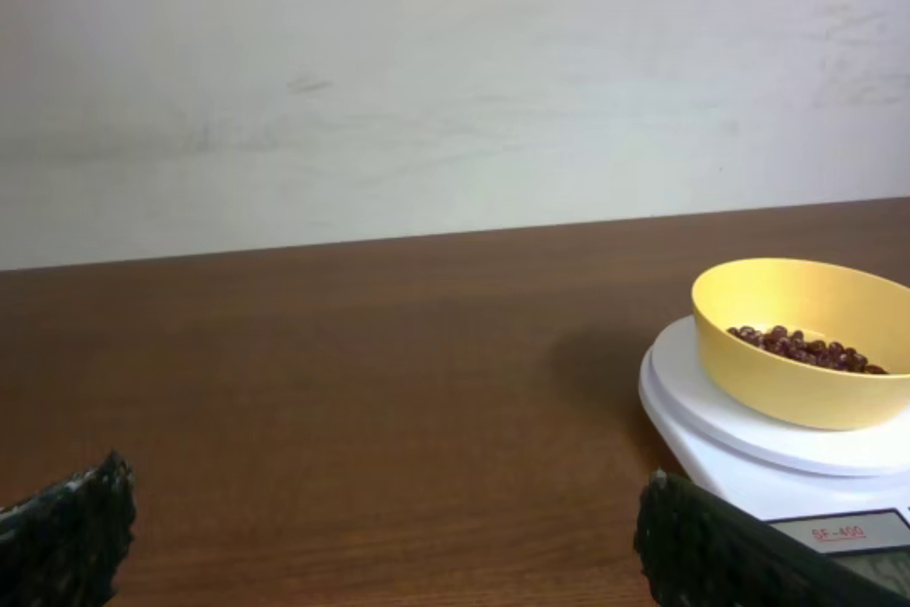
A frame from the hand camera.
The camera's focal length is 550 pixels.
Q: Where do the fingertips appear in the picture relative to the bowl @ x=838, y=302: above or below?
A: below
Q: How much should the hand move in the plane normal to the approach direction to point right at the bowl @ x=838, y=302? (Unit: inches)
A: right by 10.5; down by 2.8
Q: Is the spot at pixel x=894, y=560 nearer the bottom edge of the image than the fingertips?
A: yes
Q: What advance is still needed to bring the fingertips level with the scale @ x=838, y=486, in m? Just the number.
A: 0.129
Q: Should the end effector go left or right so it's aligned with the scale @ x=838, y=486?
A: right
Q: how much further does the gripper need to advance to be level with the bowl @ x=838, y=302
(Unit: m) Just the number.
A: 0.223
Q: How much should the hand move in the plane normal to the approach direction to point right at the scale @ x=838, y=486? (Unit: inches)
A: right by 8.6; down by 4.9
